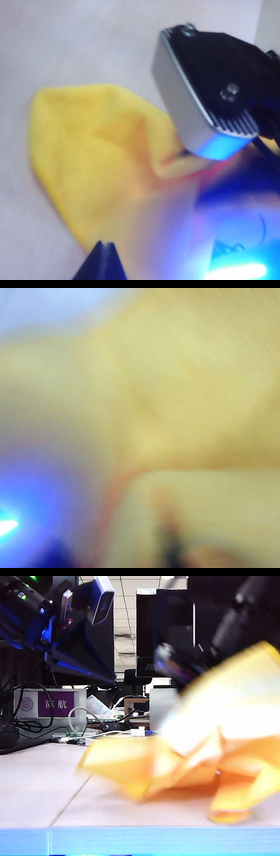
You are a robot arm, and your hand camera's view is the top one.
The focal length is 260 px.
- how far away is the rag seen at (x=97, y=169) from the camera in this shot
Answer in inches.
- 9.8 inches
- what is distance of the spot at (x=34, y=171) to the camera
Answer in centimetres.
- 24.3 centimetres
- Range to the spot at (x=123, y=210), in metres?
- 0.242 metres
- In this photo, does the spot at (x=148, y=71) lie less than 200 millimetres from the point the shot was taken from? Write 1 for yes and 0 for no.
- 0
